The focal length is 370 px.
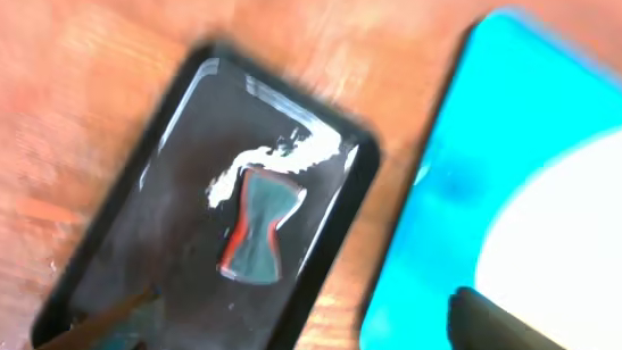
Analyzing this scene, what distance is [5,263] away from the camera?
27.9cm

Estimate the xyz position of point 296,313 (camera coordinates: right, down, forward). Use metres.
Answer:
(-0.014, 0.127, 0.341)

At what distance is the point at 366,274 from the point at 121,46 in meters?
0.303

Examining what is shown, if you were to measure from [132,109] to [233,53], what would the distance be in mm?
99

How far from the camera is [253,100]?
0.334 m

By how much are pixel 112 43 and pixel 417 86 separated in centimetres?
28.9

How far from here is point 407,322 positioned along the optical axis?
0.379 metres

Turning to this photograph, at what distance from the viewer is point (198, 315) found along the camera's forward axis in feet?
1.050

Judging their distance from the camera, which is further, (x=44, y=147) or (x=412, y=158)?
(x=412, y=158)

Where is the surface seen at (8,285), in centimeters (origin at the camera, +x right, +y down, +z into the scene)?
(-23.3, 8.5, 28.0)

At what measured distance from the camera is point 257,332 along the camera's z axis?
33.5 cm

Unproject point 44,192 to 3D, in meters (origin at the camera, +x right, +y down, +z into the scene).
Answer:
(-0.210, 0.014, 0.287)

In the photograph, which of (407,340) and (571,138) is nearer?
(407,340)

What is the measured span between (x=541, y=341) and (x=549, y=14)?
0.496 m

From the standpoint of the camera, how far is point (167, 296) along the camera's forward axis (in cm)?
31.3

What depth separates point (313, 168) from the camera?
1.148 feet

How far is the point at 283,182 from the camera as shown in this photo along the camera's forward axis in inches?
13.43

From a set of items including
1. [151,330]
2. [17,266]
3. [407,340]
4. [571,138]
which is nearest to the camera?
[151,330]

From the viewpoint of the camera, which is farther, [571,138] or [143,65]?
[571,138]

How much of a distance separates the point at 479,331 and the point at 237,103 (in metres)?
0.287

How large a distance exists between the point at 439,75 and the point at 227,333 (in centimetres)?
33.1

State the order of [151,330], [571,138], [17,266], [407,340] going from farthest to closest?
[571,138] > [407,340] > [17,266] > [151,330]

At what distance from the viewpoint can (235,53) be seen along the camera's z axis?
12.88 inches
